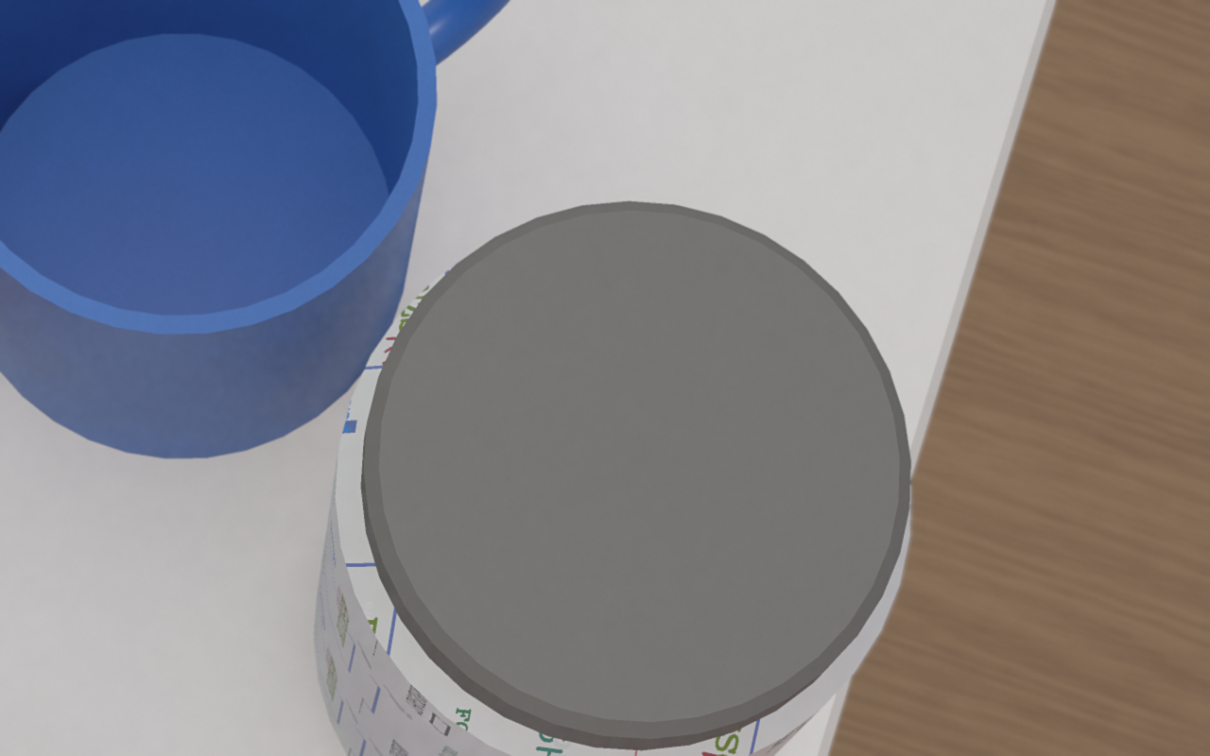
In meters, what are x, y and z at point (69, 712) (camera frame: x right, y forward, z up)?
(-0.092, 0.644, -0.058)

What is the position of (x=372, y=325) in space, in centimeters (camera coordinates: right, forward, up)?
(-3.9, 63.5, 0.9)

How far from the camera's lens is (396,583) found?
512 millimetres

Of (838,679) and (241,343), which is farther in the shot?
(241,343)

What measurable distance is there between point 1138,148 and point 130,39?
86.3 cm

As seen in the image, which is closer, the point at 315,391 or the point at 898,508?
the point at 898,508

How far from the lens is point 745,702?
0.512 m

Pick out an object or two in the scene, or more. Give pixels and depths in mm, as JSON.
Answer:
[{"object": "jar", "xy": [612, 499], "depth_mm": 517}]

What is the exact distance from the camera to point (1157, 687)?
142.8 centimetres

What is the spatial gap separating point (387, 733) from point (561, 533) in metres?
0.079

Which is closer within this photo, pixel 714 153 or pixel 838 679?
pixel 838 679

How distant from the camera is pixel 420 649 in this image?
20.69 inches

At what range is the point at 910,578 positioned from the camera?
4.688 feet

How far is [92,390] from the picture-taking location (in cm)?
61.9

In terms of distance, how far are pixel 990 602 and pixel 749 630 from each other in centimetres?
92.6

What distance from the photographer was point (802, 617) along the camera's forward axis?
51.5 centimetres

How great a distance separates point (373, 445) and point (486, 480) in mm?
16

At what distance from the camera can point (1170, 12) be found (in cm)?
149.6
